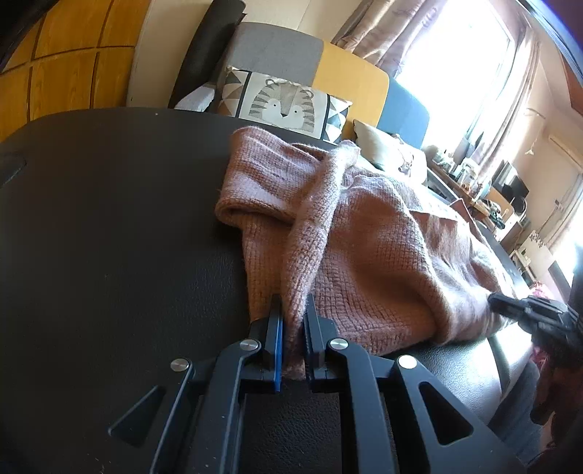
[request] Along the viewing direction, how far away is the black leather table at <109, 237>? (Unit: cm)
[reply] 11.7 centimetres from the camera.
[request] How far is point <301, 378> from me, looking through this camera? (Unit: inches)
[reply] I'd say 4.0 inches.
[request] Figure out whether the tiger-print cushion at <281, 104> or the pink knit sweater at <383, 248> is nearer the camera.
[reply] The pink knit sweater is closest.
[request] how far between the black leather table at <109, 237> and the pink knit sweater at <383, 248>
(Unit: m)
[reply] Somewhere around 0.192 metres.
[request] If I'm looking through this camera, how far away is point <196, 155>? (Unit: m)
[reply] Around 0.226 metres.
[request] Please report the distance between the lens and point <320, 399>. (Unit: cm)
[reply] 9.8 centimetres, roughly.
